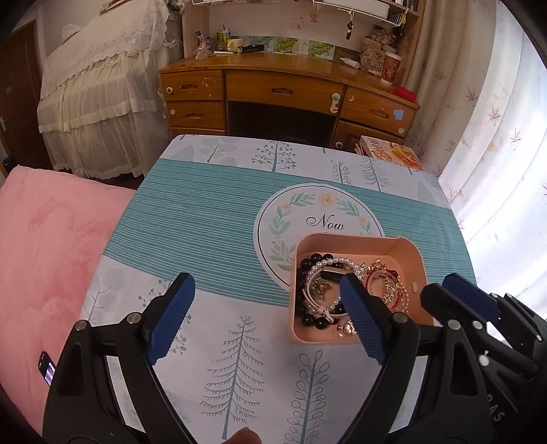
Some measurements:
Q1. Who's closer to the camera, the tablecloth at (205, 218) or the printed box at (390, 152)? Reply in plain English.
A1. Checking the tablecloth at (205, 218) against the printed box at (390, 152), the one with less depth is the tablecloth.

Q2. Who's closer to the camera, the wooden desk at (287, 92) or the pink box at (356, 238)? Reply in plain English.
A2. Checking the wooden desk at (287, 92) against the pink box at (356, 238), the one with less depth is the pink box.

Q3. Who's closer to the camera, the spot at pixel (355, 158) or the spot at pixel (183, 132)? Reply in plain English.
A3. Checking the spot at pixel (355, 158) against the spot at pixel (183, 132), the one with less depth is the spot at pixel (355, 158).

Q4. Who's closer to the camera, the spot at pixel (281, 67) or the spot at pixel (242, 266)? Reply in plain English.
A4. Checking the spot at pixel (281, 67) against the spot at pixel (242, 266), the one with less depth is the spot at pixel (242, 266).

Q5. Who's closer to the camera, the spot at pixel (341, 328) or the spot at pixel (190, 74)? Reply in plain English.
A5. Checking the spot at pixel (341, 328) against the spot at pixel (190, 74), the one with less depth is the spot at pixel (341, 328).

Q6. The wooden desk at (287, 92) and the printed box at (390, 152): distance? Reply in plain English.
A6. The wooden desk at (287, 92) and the printed box at (390, 152) are 47.2 cm apart.

